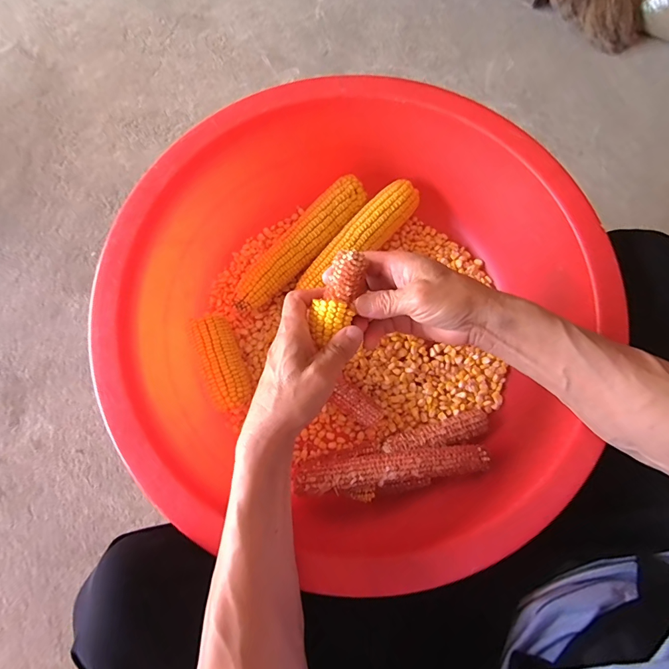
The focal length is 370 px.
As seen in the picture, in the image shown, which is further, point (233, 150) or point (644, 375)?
point (233, 150)

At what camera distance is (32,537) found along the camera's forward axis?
29.13 inches

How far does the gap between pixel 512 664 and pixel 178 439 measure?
1.199 feet

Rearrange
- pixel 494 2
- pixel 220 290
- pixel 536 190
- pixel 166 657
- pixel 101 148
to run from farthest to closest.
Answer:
pixel 494 2 > pixel 101 148 > pixel 220 290 > pixel 536 190 > pixel 166 657

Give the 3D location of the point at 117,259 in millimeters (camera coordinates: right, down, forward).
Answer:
(-223, -77, 385)

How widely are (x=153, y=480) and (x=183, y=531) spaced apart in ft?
0.17

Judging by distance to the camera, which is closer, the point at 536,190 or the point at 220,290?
the point at 536,190

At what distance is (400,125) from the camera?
452 mm

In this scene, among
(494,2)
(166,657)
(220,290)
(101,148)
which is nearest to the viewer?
(166,657)

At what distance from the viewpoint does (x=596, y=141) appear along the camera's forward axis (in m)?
0.97

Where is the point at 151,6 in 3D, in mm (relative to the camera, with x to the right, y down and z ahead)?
(-489, -876, 1003)

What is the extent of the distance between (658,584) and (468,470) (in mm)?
194

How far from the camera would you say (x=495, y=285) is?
1.662 feet

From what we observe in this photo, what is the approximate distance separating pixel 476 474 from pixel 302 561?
0.20 metres

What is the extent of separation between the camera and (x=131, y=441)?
34.8 centimetres

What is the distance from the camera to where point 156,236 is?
430mm

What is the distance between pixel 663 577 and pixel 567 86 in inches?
44.65

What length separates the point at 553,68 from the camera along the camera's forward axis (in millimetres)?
993

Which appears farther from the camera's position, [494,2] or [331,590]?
[494,2]

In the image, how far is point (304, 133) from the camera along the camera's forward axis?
1.515 ft

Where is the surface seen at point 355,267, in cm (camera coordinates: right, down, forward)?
(1.9, -5.9, 33.3)

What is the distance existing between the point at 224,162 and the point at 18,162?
2.684 ft

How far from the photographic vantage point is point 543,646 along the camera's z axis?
12.87 inches
